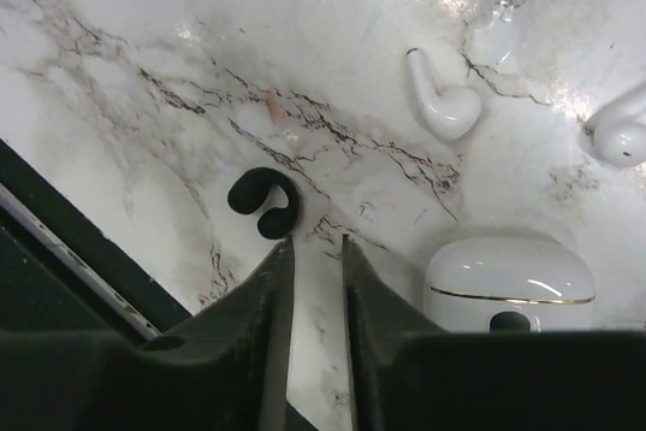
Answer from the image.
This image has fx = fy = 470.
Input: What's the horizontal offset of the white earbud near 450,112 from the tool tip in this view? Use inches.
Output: That's 1.6 in to the right.
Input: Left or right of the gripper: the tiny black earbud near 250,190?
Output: I'd say left.
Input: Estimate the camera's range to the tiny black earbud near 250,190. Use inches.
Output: About 6.9 in from the camera.
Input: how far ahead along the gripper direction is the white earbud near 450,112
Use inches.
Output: I'd say 1.3 in.
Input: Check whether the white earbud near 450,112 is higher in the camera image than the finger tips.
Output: Yes.
